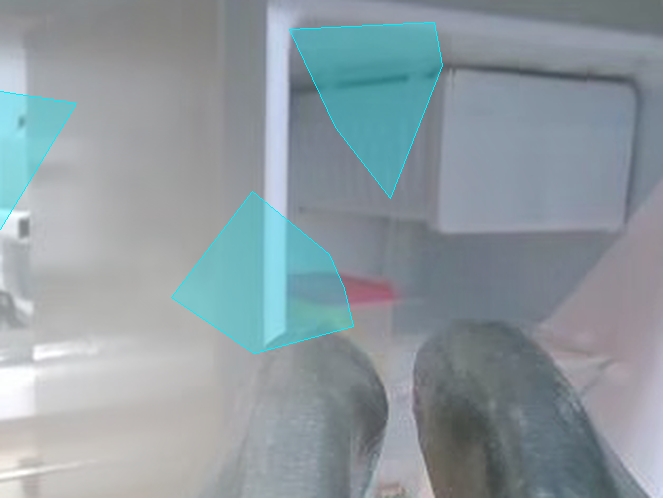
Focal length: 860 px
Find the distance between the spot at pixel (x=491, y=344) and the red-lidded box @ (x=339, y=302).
A string stretched from the spot at pixel (x=491, y=344) to the red-lidded box @ (x=339, y=302) would measure 45 cm.
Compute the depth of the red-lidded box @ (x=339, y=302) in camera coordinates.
The estimated depth of the red-lidded box @ (x=339, y=302) from the camera is 54 cm.
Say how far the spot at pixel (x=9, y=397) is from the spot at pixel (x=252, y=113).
The distance of the spot at pixel (x=9, y=397) from the spot at pixel (x=252, y=113) is about 48 cm.
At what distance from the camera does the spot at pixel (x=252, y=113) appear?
Relative to the camera, the spot at pixel (x=252, y=113) sits at a depth of 37 cm.
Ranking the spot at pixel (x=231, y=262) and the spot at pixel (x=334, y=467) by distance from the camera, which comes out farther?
Given the spot at pixel (x=231, y=262) and the spot at pixel (x=334, y=467), the farther one from the lens is the spot at pixel (x=231, y=262).
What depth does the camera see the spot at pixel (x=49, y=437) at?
The distance between the camera and the spot at pixel (x=49, y=437) comes out to 70 cm.
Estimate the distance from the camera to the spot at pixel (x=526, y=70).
Along the camera's viewing axis, the spot at pixel (x=526, y=70) is 56 cm out.
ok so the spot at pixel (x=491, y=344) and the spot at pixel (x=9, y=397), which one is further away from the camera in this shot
Comparing the spot at pixel (x=9, y=397) and the spot at pixel (x=491, y=344), the more distant object is the spot at pixel (x=9, y=397).
